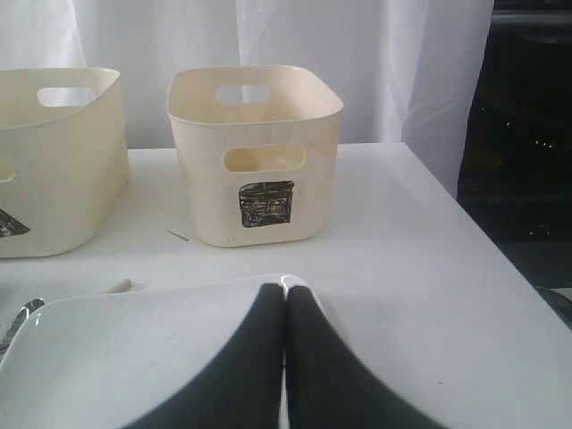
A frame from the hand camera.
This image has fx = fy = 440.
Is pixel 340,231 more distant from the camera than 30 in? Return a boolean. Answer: False
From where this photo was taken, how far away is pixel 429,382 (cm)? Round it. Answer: 32 cm
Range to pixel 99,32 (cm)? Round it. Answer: 67 cm
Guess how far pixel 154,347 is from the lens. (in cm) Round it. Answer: 35 cm
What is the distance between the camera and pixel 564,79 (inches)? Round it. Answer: 47 in
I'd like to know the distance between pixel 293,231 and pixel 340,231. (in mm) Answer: 62 mm
